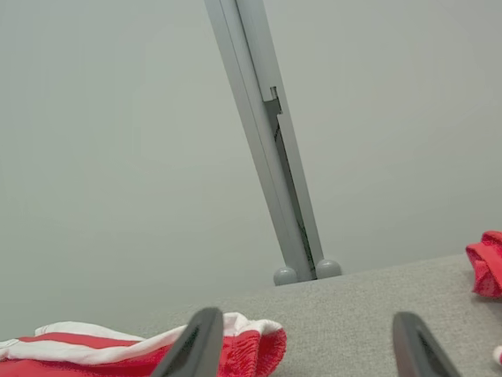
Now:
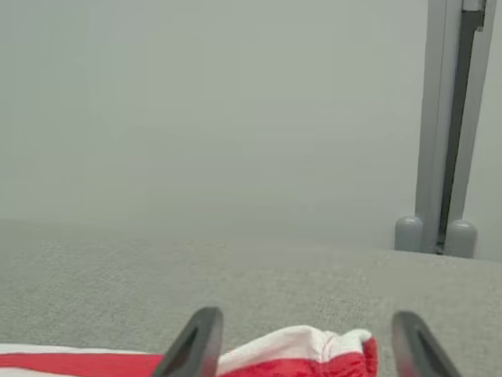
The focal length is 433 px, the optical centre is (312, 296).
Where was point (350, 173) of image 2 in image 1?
[221, 245]
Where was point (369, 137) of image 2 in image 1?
[226, 212]
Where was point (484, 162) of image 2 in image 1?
[323, 209]
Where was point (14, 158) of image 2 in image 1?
out of view
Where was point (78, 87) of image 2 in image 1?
out of view
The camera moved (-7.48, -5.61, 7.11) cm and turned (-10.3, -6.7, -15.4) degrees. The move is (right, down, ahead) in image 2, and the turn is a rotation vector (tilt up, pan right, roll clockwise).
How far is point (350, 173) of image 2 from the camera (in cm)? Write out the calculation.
In image 1: (221, 245)
Lens distortion: small
Without the rotation = (221, 245) rotated by (10.3, 6.7, 15.4) degrees = (297, 149)
Shift in x = 297 - 350 = -53 px
Pixels from centre = 297 - 312 = -15 px
Depth = (focal length * move right - pixels from centre * move ahead) / shift = (433 * (-7.48) - (-15) * 7.11) / (-53) = (-3238.84 - (-106.65)) / (-53) = -3132.19 / (-53) = 59.1 cm
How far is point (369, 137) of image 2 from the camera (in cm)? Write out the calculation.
In image 1: (226, 212)
Lens distortion: small
Without the rotation = (226, 212) rotated by (10.3, 6.7, 15.4) degrees = (311, 116)
Shift in x = 311 - 369 = -58 px
Pixels from centre = 311 - 312 = -1 px
Depth = (focal length * move right - pixels from centre * move ahead) / shift = (433 * (-7.48) - (-1) * 7.11) / (-58) = (-3238.84 - (-7.11)) / (-58) = -3231.73 / (-58) = 55.7 cm
